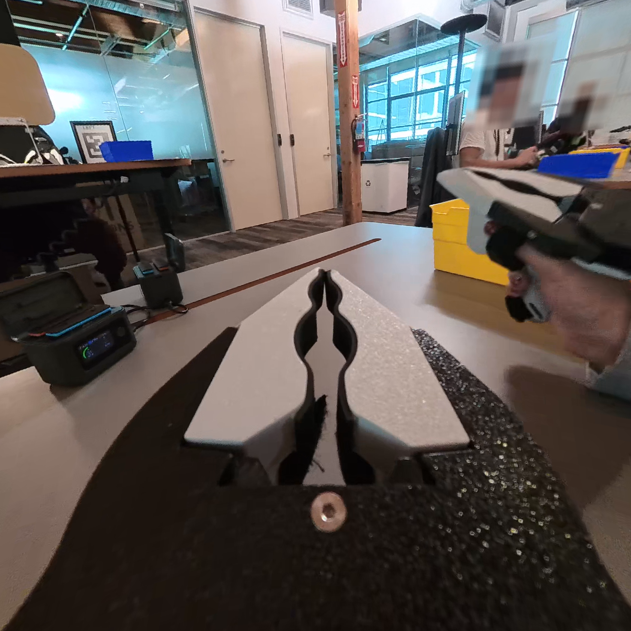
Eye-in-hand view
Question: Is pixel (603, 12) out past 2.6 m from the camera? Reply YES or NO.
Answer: YES

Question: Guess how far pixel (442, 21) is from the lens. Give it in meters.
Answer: Depth: 3.914 m.

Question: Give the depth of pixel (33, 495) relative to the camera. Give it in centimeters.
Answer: Roughly 19.6 cm from the viewpoint.

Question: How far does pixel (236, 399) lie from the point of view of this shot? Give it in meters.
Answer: Roughly 0.075 m.

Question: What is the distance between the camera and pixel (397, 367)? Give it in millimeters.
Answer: It's roughly 82 mm from the lens.

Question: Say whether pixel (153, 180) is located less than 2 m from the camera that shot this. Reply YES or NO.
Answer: YES

